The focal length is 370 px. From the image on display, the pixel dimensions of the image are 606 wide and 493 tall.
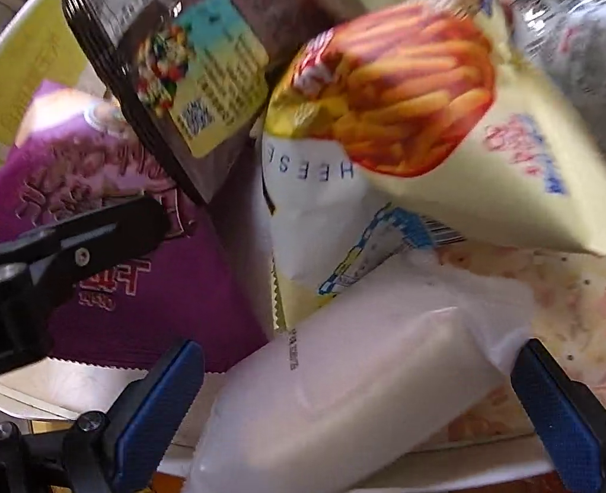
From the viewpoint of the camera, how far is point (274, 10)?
4.88 inches

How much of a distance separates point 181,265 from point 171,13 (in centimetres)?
9.8

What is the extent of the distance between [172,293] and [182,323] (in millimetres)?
13

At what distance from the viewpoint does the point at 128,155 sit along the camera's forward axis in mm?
128

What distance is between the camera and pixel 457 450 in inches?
4.37

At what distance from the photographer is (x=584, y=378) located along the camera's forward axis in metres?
0.098

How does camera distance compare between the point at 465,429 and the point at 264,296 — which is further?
the point at 264,296

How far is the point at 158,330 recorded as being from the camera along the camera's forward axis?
139 mm

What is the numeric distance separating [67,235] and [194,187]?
0.055 m

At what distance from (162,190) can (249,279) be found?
58 millimetres

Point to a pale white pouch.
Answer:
(330, 410)

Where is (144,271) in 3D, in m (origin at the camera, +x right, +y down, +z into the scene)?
(-0.063, 0.010, 0.133)

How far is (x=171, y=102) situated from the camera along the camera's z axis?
0.121m

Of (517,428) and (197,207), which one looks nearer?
(517,428)

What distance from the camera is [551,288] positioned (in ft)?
0.379

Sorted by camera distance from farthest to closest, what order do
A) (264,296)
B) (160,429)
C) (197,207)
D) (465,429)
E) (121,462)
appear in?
(264,296) → (197,207) → (465,429) → (160,429) → (121,462)

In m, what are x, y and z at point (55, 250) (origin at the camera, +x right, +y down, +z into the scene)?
(-0.073, 0.001, 0.088)

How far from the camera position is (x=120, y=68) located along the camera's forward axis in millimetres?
111
